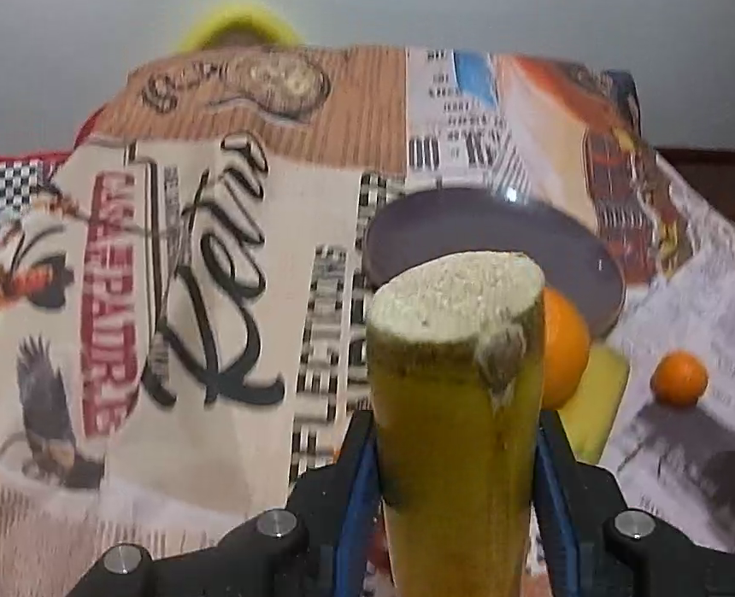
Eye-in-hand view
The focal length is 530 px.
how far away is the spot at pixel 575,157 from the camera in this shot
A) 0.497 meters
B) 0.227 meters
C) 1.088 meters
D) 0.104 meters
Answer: A) 0.497 meters
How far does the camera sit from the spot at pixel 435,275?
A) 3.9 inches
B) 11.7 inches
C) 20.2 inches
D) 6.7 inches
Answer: A) 3.9 inches
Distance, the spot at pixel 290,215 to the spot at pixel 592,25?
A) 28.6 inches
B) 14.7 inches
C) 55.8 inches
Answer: C) 55.8 inches
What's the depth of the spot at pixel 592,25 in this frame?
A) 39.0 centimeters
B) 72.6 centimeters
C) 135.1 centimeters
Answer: C) 135.1 centimeters
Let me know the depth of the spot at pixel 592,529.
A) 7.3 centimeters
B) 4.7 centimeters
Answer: A) 7.3 centimeters
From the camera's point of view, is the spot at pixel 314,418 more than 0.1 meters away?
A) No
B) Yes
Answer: B) Yes
